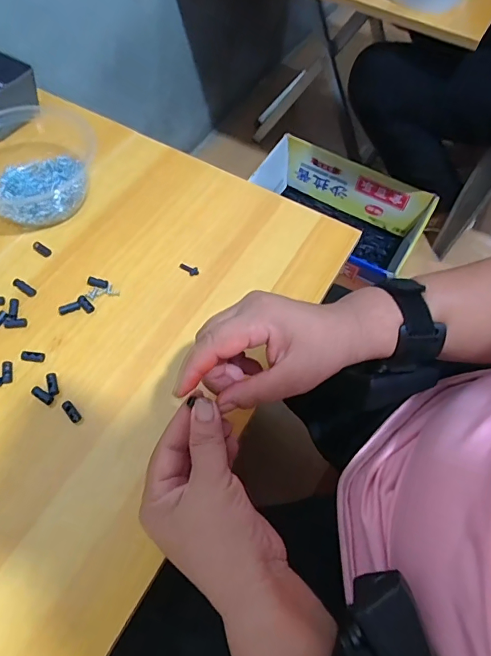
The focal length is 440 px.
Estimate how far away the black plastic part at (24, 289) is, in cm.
41.3
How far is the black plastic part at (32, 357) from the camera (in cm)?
37.8
